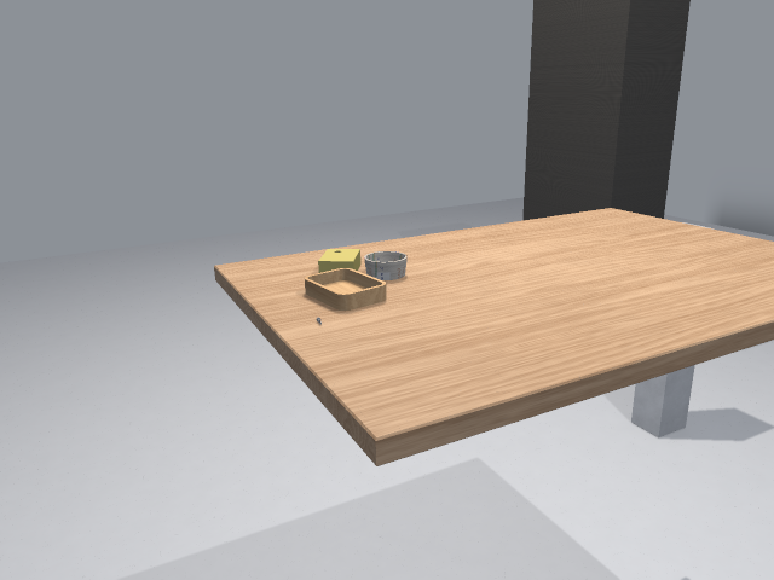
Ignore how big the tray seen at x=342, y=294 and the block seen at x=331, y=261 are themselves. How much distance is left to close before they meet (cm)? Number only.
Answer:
2.3
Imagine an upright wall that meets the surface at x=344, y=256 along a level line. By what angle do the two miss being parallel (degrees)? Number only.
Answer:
88
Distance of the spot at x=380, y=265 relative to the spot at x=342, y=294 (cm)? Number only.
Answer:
14.1
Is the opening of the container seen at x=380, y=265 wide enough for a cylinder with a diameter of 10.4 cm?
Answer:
No
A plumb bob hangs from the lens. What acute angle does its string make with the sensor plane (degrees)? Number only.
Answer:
18
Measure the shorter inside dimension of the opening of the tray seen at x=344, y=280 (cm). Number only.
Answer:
7.3
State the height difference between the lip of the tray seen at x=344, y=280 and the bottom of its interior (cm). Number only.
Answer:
1.9
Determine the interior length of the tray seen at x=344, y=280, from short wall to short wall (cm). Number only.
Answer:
10.4
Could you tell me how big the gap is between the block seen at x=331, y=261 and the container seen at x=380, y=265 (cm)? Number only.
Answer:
1.5
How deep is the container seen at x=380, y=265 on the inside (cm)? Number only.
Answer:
2.7
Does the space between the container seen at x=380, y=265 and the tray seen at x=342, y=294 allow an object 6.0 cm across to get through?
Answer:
No
